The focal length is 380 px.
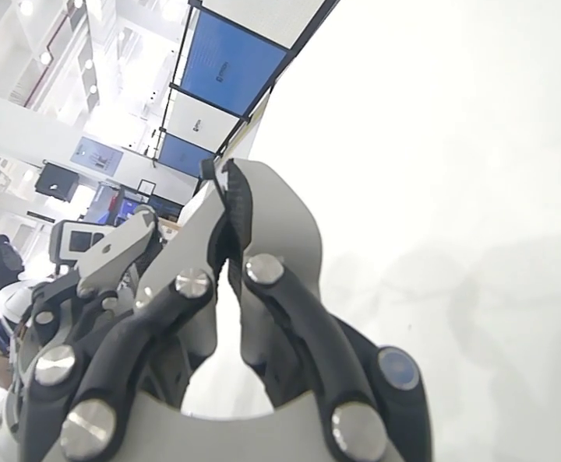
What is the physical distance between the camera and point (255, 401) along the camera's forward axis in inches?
11.89

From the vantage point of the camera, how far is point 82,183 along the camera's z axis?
519.0cm

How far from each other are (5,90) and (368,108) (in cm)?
880.1

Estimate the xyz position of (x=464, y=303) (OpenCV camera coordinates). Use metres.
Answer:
(0.077, 0.029, 0.165)

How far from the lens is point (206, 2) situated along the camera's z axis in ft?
8.409

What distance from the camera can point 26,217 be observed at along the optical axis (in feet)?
21.250

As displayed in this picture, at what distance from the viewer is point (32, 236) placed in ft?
21.278

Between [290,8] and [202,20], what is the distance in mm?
761

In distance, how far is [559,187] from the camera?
14.6 centimetres

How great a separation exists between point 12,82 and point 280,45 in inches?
269.13

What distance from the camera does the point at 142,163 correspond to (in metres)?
5.329

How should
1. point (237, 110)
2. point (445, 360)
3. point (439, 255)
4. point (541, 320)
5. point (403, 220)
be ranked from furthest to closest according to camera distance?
point (237, 110)
point (403, 220)
point (439, 255)
point (445, 360)
point (541, 320)

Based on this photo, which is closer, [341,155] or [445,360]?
[445,360]

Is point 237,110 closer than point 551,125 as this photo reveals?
No

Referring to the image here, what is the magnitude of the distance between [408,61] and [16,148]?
20.470ft

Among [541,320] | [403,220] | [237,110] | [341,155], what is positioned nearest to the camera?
[541,320]

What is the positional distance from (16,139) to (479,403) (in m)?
6.374

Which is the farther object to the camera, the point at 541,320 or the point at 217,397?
the point at 217,397

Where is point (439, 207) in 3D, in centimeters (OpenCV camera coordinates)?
(8.3, -1.4, 19.6)

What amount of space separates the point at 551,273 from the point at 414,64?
0.181 meters

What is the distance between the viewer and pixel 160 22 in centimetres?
701.0

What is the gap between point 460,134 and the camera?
0.651 feet

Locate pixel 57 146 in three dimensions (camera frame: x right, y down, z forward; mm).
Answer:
(-3468, -1330, 4947)
